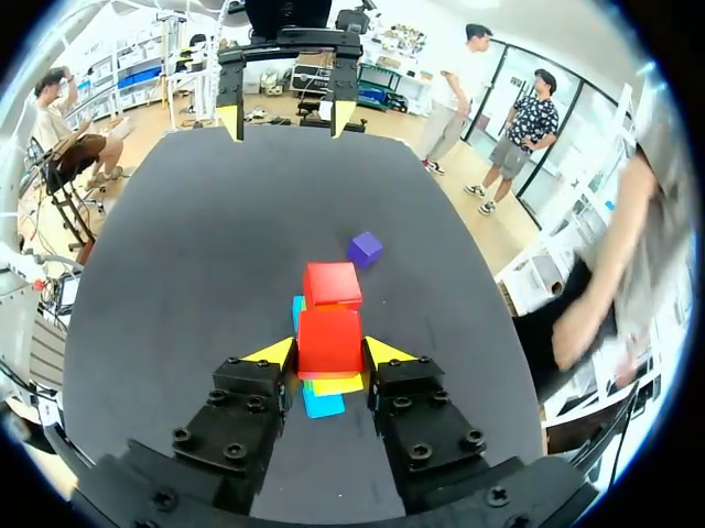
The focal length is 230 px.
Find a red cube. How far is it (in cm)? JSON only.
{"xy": [328, 332], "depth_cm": 9.7}
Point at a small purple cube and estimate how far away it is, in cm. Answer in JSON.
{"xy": [366, 248], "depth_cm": 28.5}
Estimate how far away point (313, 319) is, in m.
0.102
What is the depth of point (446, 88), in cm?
124.4
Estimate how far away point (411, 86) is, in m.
3.257
